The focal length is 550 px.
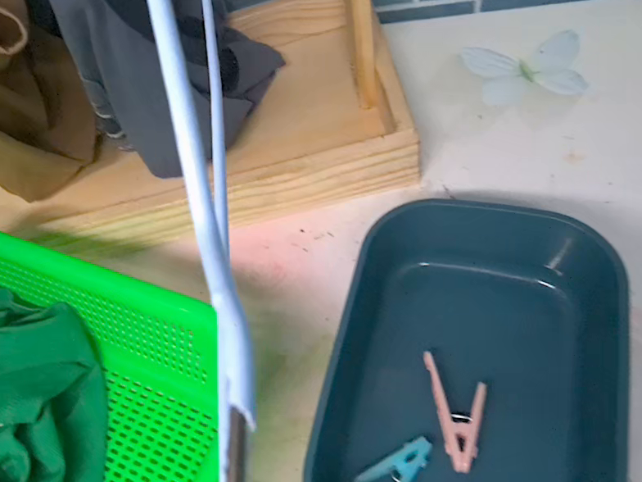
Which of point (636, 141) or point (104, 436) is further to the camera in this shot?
point (636, 141)

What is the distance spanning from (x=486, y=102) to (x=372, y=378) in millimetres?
283

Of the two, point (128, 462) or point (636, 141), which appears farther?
point (636, 141)

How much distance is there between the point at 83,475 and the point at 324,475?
189mm

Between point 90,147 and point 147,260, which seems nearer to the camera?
point 147,260

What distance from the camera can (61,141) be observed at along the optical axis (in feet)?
1.757

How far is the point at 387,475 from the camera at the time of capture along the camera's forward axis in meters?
0.393

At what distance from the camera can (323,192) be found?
511 mm

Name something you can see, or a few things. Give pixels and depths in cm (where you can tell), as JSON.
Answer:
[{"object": "pink clothespin", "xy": [465, 453], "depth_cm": 39.0}, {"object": "dark tray", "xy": [511, 316], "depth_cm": 44.7}, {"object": "teal clothespin", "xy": [400, 472], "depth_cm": 38.7}, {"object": "pale blue hanger", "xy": [173, 35]}]

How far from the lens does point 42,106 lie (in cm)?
51.0

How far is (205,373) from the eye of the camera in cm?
41.6

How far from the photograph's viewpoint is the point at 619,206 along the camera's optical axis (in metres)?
0.494

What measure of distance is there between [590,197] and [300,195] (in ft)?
0.766

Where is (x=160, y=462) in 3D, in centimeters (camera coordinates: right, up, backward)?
(-12.5, -16.0, -40.8)

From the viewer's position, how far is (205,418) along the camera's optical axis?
429 mm

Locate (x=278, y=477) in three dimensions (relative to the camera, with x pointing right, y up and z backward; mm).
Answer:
(-35, -161, -402)

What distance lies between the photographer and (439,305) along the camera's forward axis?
0.457 m

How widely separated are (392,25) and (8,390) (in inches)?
20.67
